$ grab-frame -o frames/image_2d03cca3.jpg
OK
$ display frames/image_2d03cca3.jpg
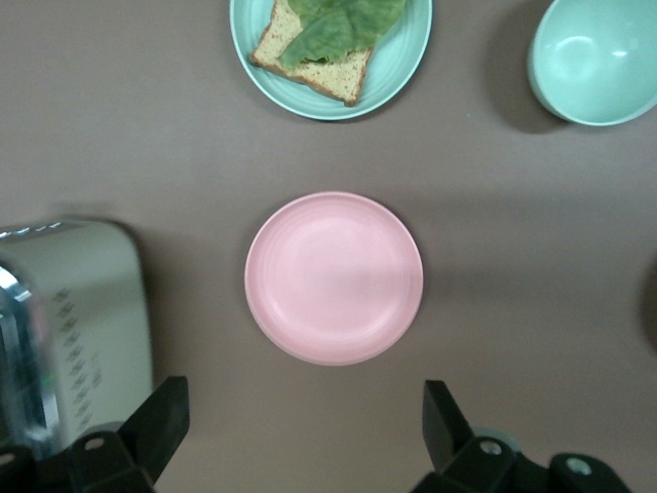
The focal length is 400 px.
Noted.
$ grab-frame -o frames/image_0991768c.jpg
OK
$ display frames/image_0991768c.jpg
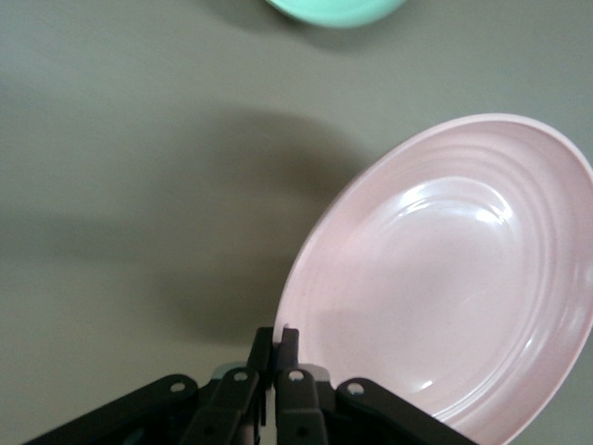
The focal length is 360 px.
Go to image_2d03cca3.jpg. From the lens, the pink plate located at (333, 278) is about 45.6 centimetres away.
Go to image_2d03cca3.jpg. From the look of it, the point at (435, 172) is 43.6 centimetres from the camera.
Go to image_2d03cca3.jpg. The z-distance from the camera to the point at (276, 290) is 45.5 centimetres.
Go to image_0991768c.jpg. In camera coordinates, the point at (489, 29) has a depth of 29.1 centimetres.
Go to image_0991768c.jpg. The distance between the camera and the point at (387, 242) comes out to 17.6 centimetres.
